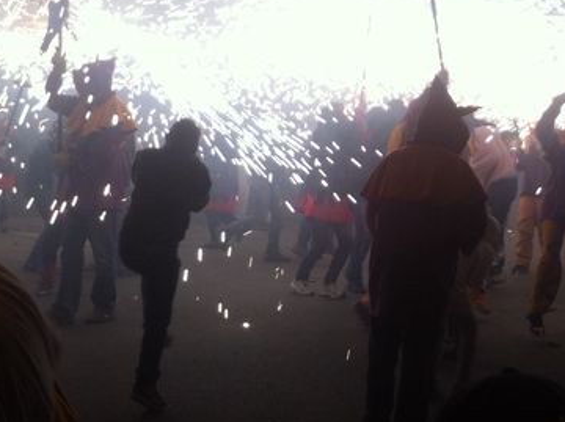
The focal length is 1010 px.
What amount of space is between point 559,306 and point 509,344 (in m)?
1.96

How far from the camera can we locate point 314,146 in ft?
33.9

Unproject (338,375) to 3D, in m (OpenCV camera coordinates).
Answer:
(0.38, 1.10, 6.81)

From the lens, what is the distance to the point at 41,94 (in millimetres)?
15110

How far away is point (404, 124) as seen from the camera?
289 inches

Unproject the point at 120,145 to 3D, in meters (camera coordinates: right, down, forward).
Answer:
(-1.37, -0.56, 8.61)

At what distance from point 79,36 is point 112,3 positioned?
3507 mm

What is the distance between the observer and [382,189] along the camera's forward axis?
5.21 metres

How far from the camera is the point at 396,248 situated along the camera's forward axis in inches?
200

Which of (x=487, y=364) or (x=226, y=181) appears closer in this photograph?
(x=487, y=364)

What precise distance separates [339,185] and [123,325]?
7.86 ft

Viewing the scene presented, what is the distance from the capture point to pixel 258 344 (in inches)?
301

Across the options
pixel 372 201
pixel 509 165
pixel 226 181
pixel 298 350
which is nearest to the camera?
pixel 372 201

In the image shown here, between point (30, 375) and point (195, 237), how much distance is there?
505 inches

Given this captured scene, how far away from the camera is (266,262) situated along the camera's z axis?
39.4 ft

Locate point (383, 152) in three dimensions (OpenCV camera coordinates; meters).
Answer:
(0.96, -0.55, 9.48)

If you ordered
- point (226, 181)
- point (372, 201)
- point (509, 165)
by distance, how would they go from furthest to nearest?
point (226, 181) > point (509, 165) > point (372, 201)

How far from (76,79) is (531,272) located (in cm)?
601

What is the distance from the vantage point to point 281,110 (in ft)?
43.9

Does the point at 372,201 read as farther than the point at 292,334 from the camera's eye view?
No

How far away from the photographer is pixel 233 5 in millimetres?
13469

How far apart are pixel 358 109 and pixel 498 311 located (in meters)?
2.33
